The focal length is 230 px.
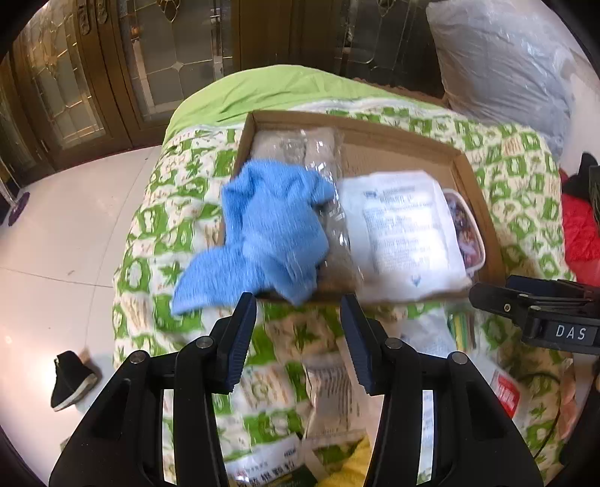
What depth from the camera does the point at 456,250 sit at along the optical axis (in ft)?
0.64

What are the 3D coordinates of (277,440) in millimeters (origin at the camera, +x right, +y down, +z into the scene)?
(-15, 154, 135)

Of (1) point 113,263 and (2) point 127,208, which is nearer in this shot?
(1) point 113,263

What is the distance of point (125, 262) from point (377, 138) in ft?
1.08

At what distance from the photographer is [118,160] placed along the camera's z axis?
953mm

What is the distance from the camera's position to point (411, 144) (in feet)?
0.87

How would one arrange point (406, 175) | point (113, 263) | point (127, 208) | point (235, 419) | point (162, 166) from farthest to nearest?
1. point (127, 208)
2. point (113, 263)
3. point (162, 166)
4. point (406, 175)
5. point (235, 419)

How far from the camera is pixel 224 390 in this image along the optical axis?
0.207 ft

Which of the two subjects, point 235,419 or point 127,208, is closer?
point 235,419

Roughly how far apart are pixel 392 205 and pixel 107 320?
86.3 centimetres

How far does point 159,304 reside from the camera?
0.572ft

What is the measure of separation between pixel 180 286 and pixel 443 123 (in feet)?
1.43

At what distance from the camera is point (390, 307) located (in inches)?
7.89

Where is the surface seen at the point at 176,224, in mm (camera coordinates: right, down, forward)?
(-119, -21, 208)

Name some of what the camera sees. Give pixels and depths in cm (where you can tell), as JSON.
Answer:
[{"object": "printed bag", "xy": [330, 393], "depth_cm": 15.6}, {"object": "cardboard box", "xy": [476, 195], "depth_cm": 23.8}, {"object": "black shoe", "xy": [71, 378]}, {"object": "blue towel", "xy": [270, 232], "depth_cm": 14.7}]

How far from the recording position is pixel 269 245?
0.14 m

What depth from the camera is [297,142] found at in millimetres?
228

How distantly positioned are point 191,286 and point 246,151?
14.9cm
